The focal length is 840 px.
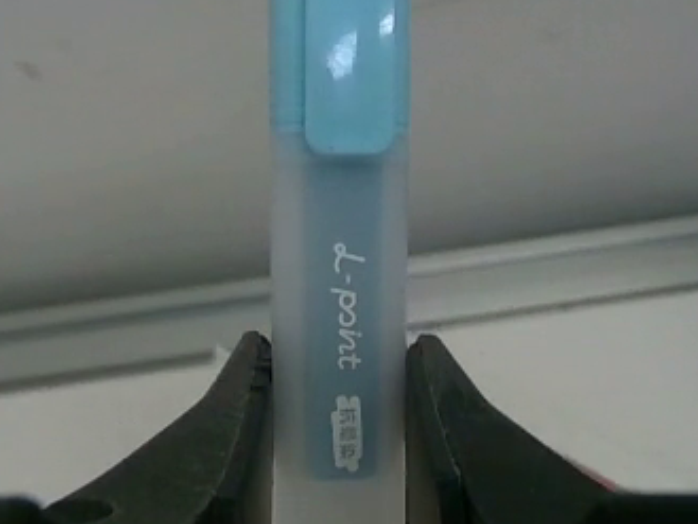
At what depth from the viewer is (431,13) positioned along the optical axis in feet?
1.111

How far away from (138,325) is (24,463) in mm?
91

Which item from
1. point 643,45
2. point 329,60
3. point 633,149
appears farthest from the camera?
point 633,149

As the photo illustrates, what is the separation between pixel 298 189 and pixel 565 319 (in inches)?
12.17

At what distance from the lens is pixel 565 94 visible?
386 mm

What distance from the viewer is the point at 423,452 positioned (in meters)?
0.107

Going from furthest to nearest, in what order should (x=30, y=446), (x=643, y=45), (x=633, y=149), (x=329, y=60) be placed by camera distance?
(x=633, y=149), (x=30, y=446), (x=643, y=45), (x=329, y=60)

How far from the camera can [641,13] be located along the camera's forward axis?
352 mm

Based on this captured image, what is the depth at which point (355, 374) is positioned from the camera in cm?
13.4

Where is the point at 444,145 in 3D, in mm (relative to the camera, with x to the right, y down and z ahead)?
(47, -57, 406)

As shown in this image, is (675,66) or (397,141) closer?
(397,141)

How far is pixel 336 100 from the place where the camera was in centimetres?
12.3

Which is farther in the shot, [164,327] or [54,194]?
[164,327]

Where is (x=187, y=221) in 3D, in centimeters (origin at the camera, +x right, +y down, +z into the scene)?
(-8.3, -2.1, 43.2)

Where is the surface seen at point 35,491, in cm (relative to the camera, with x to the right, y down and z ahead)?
(-14.4, 10.5, 38.7)

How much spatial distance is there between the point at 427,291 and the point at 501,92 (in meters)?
0.119

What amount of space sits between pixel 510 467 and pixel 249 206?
1.148 ft

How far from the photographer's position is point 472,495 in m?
0.080

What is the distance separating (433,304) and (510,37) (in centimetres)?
15.1

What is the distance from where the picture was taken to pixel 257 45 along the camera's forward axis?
1.121 ft

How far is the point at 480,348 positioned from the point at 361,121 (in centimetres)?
29.8

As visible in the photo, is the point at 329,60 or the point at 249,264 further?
the point at 249,264

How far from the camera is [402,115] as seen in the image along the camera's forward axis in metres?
0.127
